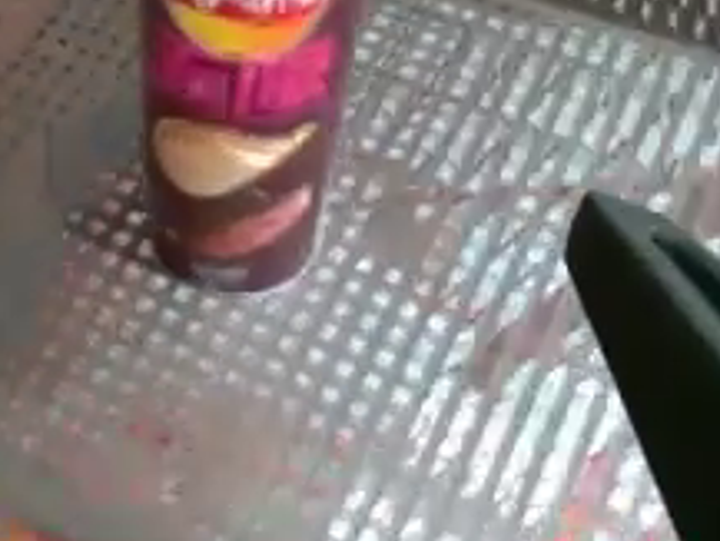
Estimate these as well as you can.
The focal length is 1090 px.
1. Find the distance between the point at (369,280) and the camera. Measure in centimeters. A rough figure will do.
Approximately 42 centimeters
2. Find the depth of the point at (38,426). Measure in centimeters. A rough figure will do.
Approximately 37 centimeters
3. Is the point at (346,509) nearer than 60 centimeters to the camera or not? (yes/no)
Yes
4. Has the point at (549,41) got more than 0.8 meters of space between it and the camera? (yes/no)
No
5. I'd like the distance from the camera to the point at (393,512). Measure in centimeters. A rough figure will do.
Approximately 38 centimeters
